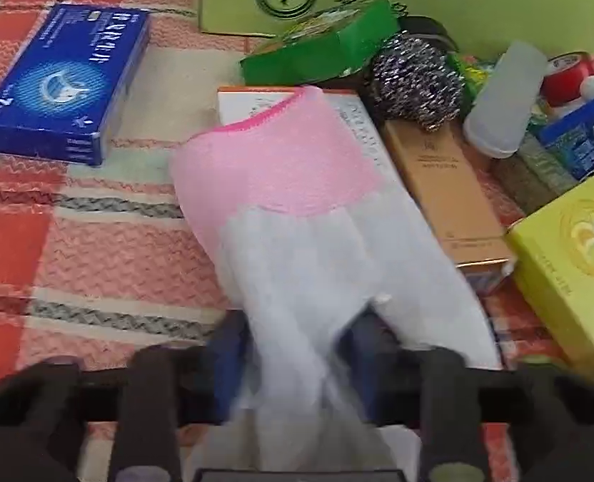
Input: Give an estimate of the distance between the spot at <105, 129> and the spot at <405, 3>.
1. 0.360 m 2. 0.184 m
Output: 2
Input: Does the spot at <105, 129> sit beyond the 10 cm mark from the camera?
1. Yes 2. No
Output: 1
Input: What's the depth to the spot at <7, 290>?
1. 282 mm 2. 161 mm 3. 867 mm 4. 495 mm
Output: 2
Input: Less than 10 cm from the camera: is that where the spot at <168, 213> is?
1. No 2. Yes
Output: 1
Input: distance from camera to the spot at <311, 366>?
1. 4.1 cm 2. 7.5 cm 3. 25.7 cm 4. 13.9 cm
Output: 4
